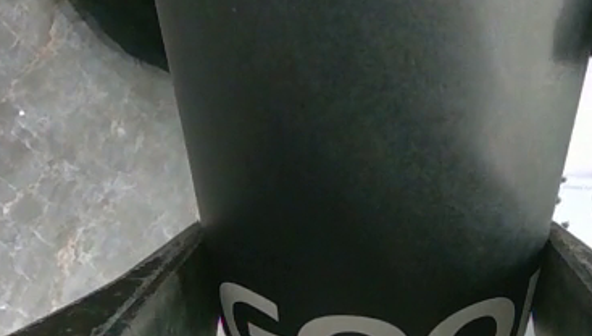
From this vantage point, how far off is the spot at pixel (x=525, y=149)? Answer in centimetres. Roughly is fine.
approximately 10 centimetres
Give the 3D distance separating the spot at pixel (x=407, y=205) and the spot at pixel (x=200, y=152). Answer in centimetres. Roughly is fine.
approximately 4 centimetres
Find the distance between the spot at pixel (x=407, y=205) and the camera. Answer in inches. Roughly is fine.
approximately 4 inches
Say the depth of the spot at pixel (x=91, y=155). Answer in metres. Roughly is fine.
approximately 0.43 metres
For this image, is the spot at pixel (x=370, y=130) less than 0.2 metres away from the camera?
yes
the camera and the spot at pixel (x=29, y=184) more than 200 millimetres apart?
yes
